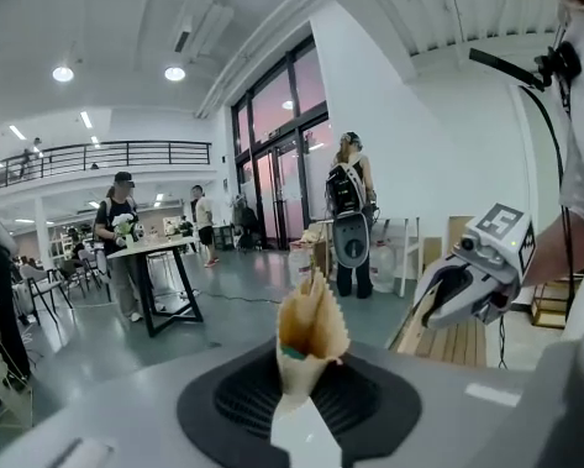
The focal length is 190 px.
Operator: what depth is the spot at pixel (305, 154) at
Measure in cm.
Robot: 355
Operator: Between the spot at pixel (263, 136) and the spot at pixel (127, 225), what's the distance in cm?
Robot: 387
Operator: Give me the range from the camera to the spot at pixel (226, 227). Measure in cm.
Robot: 565
Operator: Compute the norm of the vector from the spot at pixel (337, 84) to the spot at pixel (226, 227). Measure in cm.
Robot: 472
Operator: What's the distance from my viewpoint to the spot at pixel (164, 178) in cm?
Robot: 496
Operator: Can you tell how much farther the camera is from the spot at pixel (263, 136) than from the spot at pixel (127, 225) in cm?
Robot: 308
Operator: In this picture, how far from the camera is the spot at pixel (337, 84) in cm?
Robot: 241
